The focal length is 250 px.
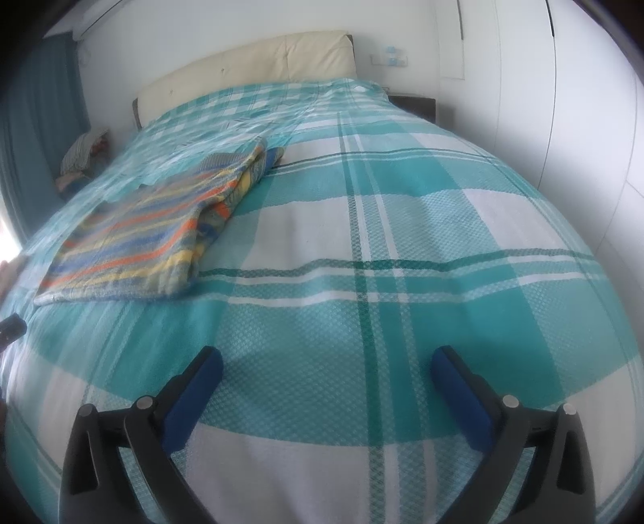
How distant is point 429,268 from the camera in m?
0.136

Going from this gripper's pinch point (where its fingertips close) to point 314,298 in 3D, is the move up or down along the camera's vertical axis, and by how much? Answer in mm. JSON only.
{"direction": "up", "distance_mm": 24}

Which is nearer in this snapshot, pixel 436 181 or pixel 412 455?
pixel 412 455

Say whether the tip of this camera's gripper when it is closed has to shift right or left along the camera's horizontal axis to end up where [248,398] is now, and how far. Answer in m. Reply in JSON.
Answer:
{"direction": "left", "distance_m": 0.033}

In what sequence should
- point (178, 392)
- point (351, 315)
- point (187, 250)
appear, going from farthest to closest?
point (187, 250) → point (351, 315) → point (178, 392)

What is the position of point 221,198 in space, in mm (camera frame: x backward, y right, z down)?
(-206, -94, -70)

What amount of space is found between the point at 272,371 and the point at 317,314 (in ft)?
0.119

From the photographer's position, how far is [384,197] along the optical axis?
19.7 centimetres

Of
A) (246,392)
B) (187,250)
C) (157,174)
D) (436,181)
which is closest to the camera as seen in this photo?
(246,392)

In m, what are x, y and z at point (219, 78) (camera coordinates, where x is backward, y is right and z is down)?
(-1.164, -0.702, -1.321)

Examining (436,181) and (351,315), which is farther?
(436,181)

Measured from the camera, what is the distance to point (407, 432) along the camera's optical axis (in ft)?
0.247

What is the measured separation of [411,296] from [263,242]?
10.8 cm

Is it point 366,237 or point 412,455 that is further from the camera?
point 366,237

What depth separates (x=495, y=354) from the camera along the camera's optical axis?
0.296 ft

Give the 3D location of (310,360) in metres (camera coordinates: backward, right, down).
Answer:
(-0.104, -0.006, 0.038)

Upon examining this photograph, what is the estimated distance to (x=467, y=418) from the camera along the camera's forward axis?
0.206ft

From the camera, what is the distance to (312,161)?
0.274 meters

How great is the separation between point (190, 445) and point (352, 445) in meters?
0.068

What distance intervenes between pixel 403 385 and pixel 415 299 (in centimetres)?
4.6

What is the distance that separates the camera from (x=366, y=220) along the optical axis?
0.579ft

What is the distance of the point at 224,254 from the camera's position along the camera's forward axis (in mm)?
169

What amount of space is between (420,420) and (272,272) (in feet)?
0.375

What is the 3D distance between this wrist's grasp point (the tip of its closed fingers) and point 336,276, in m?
0.037

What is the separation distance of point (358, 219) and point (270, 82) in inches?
63.43

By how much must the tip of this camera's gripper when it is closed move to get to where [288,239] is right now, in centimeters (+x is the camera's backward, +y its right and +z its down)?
(-4.3, -2.6, -6.1)

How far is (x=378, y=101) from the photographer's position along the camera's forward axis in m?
0.775
